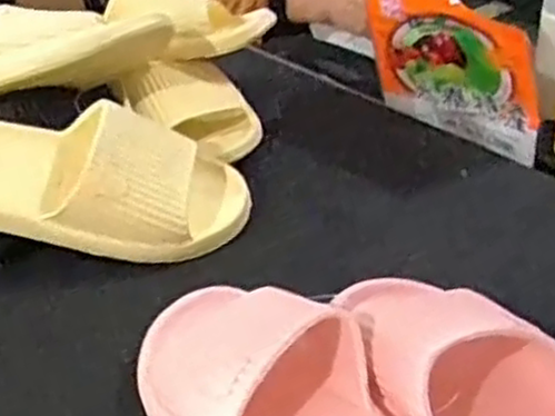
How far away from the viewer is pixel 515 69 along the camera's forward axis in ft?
2.271

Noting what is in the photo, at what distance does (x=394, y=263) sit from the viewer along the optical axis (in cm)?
73.7

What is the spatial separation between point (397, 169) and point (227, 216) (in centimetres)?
18.0

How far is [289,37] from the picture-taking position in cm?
114.0

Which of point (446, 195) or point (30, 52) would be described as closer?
point (30, 52)

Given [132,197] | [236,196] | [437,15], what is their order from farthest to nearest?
[437,15], [236,196], [132,197]

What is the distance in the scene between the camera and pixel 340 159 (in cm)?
74.2

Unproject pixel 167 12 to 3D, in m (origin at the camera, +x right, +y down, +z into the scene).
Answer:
(-0.094, -0.168, 0.742)

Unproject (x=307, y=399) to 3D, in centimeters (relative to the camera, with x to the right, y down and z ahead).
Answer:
(1.7, 10.8, 46.8)

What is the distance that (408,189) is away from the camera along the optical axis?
74.3cm

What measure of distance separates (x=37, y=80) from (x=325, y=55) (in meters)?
0.457

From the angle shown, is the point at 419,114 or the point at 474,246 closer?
the point at 474,246

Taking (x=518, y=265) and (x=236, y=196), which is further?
(x=518, y=265)

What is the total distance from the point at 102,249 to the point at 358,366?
22.5 centimetres

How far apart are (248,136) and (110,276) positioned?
189 mm

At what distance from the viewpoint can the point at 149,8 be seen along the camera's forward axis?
29.33 inches

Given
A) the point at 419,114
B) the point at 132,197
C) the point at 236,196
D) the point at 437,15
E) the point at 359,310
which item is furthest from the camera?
the point at 419,114

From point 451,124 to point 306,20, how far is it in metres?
0.393

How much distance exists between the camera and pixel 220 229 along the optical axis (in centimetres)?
63.3

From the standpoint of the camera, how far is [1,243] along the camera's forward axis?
59.7 cm

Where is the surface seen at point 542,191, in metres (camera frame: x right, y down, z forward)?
(0.229, -0.014, 0.719)

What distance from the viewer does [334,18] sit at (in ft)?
3.721

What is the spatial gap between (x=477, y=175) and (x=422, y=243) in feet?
0.250
